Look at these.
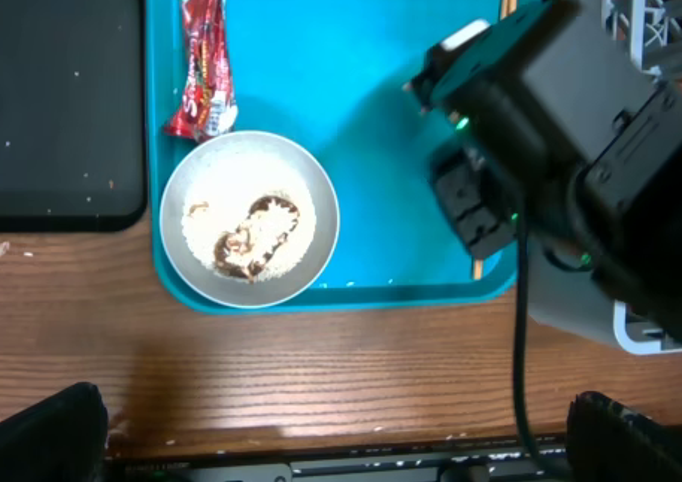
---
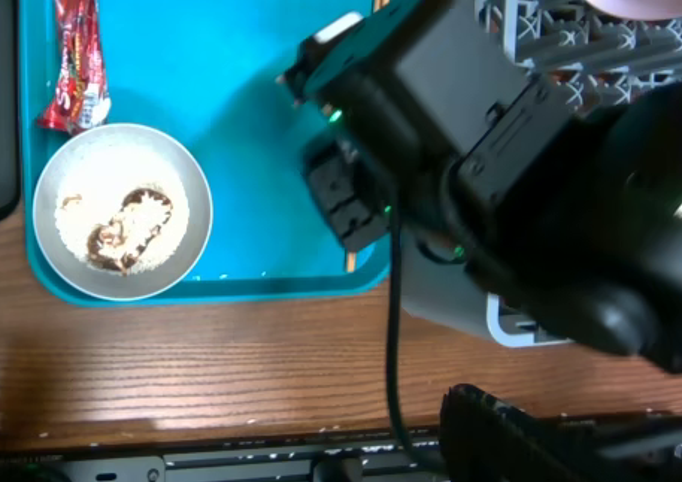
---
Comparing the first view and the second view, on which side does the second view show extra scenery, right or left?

right

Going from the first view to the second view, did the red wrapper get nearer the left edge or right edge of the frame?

left edge

